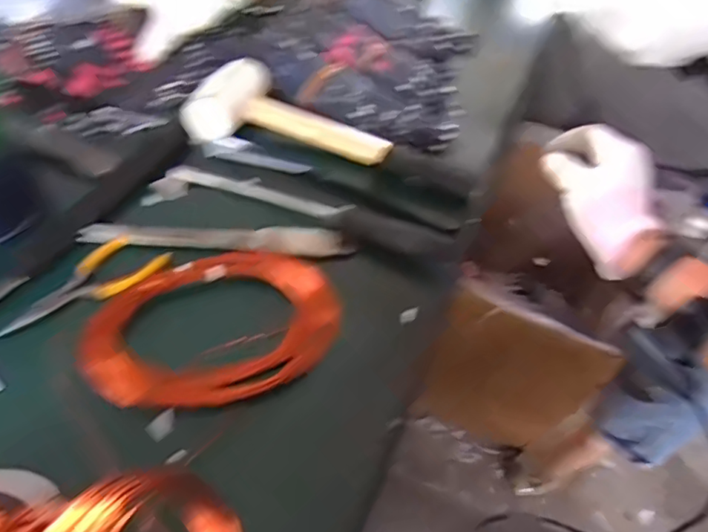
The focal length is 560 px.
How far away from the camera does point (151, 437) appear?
1.208 feet

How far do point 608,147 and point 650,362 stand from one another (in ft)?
0.619

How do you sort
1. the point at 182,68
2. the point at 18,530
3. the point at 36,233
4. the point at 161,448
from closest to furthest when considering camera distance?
the point at 18,530 < the point at 161,448 < the point at 36,233 < the point at 182,68

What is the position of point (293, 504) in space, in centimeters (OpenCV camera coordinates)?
(-4.1, 16.2, 37.9)

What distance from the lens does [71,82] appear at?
20.96 inches

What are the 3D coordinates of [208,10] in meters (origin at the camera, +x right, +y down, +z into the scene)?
(-0.125, -0.219, 0.478)

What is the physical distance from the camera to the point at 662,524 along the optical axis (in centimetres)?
105.9

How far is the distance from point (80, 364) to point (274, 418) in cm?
13.4

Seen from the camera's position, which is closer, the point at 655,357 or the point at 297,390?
the point at 297,390

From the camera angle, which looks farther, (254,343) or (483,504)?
(483,504)

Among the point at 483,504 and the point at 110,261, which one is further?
the point at 483,504

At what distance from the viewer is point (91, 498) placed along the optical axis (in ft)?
0.603

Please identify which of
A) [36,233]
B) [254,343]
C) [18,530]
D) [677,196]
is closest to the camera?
[18,530]

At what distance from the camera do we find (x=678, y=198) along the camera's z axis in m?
0.975

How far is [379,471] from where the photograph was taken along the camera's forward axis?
15.52 inches

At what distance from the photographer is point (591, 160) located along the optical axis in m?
0.495

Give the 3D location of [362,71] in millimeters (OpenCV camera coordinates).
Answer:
(9, -196, 564)

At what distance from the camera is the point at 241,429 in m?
0.388

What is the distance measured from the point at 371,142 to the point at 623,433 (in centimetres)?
75.8

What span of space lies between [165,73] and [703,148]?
0.864 meters

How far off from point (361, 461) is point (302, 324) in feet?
0.347

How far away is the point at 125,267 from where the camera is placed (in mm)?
434

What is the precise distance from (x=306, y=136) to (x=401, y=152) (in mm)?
88
